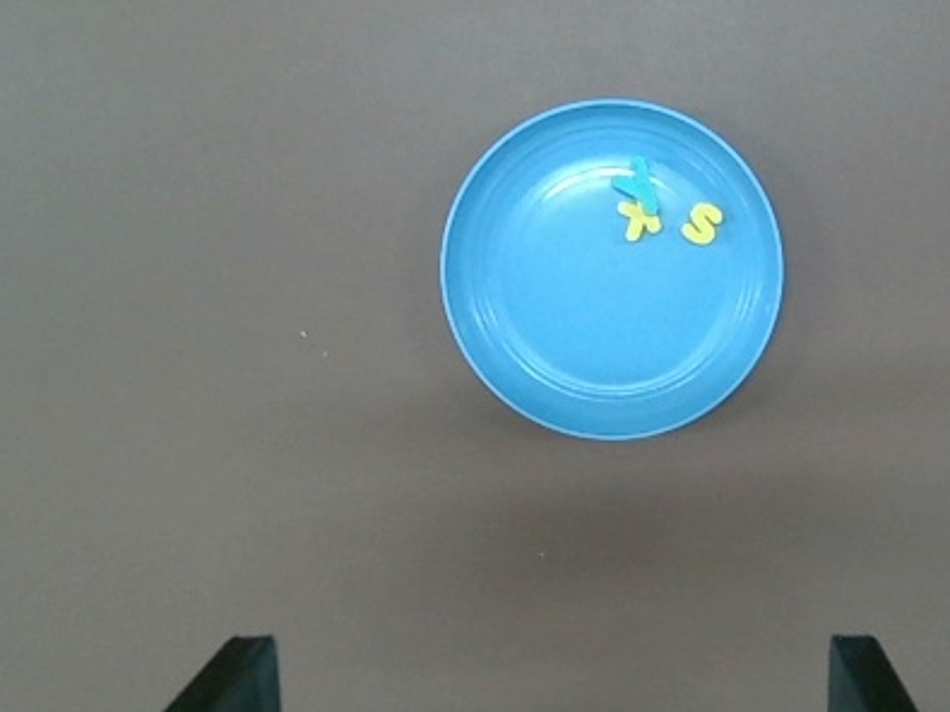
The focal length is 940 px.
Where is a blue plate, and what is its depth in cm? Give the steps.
Pixel: (604, 335)
Edges: (492, 149), (732, 389)
Apparent span = √((732 − 492)² + (389 − 149)²) = 339 px
True span ≈ 19.5 cm
Distance from the camera = focal length × true span ÷ apparent span = 940 × 19.5 ÷ 339 = 54.1 cm
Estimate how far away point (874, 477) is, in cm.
57.3
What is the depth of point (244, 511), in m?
0.592
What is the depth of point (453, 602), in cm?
59.5
